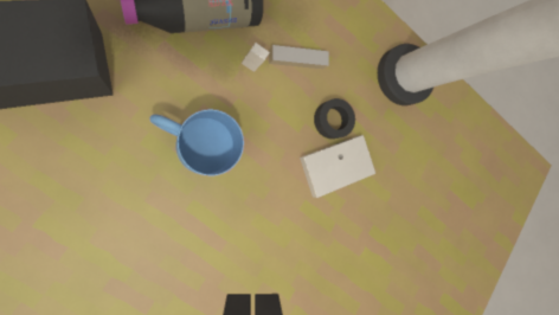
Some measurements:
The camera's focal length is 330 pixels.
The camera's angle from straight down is 20 degrees.
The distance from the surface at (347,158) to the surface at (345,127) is 1.6 inches.
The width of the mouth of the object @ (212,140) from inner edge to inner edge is 2.7 inches.
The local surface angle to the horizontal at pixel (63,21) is 0 degrees.
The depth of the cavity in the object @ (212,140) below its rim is 2.1 inches.
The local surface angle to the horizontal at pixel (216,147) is 0 degrees.
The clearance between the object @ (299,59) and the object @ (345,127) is 1.8 inches.
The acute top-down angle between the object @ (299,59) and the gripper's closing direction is 0 degrees.
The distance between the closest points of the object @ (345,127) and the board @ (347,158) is 0.3 inches.
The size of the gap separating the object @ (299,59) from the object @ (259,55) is 0.6 inches.
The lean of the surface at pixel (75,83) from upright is 1 degree.
